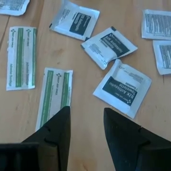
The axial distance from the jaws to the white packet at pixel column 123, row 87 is 74 mm.
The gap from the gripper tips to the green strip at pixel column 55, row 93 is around 77 mm.
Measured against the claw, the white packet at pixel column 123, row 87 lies right.
